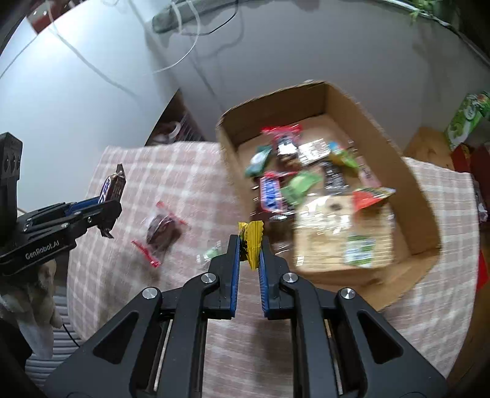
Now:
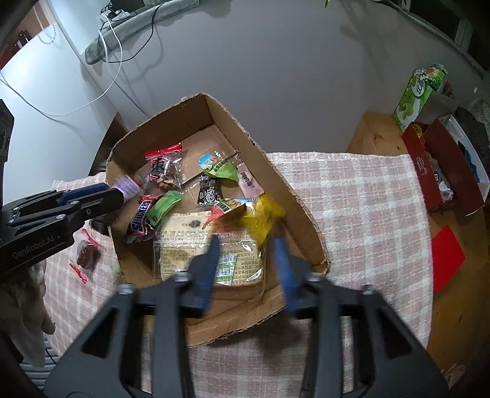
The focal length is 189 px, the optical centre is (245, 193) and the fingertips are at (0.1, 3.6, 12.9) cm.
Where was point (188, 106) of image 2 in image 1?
[310, 90]
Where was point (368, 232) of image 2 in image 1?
[445, 232]
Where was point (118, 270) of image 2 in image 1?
[219, 254]
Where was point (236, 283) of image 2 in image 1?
[376, 265]
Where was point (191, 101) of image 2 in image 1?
[315, 86]
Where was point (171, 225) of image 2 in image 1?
[312, 205]
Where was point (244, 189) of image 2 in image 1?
[365, 180]
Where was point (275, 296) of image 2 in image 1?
[396, 277]
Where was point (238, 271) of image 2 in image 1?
[378, 253]
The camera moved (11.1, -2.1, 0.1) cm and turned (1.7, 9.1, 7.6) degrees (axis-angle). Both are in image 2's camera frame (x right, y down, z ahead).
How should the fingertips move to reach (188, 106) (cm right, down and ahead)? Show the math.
Same point in image 1: (310, 90)
Lens distortion: too large to triangulate
Depth ≈ 22.9 cm
Right of the camera ≈ -7.8 cm
Down from the camera ≈ -11.8 cm
From the fingertips = (right, down, depth) − fingertips = (-7.8, -11.8, 22.9) − (0.1, 3.6, 12.9) = (-7.9, -15.4, 10.0) cm
Between the fingers? no
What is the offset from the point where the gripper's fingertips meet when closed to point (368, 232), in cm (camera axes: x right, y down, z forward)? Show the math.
Same point in image 1: (445, 232)
Lens distortion: too large to triangulate
Depth ≈ 18.3 cm
Right of the camera ≈ 14.3 cm
Down from the camera ≈ 4.5 cm
From the fingertips = (right, down, depth) − fingertips = (14.3, 4.5, 18.3) − (0.1, 3.6, 12.9) = (14.2, 0.9, 5.4) cm
Between the fingers? no
